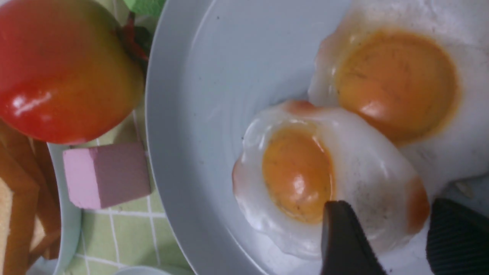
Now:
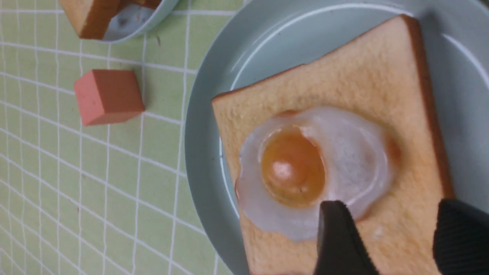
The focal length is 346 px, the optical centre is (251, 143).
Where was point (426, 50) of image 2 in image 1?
out of view
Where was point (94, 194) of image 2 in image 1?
out of view
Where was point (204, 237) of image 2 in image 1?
out of view
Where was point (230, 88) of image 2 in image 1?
out of view
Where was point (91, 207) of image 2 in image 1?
out of view
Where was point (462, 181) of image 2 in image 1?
out of view
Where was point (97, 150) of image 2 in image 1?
out of view
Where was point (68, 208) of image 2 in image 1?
out of view
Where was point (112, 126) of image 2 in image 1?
out of view
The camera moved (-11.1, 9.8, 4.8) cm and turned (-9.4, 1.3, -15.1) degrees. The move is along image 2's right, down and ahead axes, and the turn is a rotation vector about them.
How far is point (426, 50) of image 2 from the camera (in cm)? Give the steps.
Match in image 1: out of view, so can't triangulate
Depth by eye ≈ 15.4 cm
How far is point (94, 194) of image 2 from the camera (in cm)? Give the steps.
Match in image 1: out of view, so can't triangulate
Depth by eye ≈ 35.5 cm
